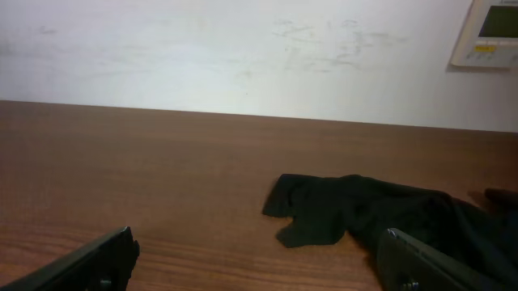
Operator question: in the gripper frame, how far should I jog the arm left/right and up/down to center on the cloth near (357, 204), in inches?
right 4.9 in and down 5.2 in
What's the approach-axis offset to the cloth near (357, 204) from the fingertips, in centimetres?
19.6 cm
